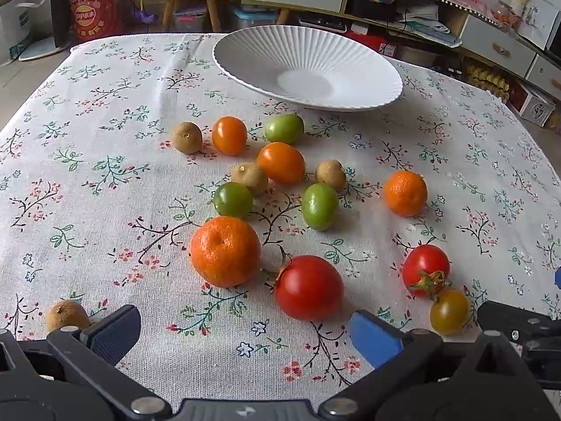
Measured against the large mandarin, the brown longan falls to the left in the image.
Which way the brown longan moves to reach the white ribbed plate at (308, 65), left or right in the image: right.
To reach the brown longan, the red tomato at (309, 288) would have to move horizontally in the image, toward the left.
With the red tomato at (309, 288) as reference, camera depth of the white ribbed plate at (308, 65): farther.
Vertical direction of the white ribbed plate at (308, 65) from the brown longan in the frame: up
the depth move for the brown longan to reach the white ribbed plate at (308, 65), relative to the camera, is farther
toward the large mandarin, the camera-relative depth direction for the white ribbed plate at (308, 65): closer
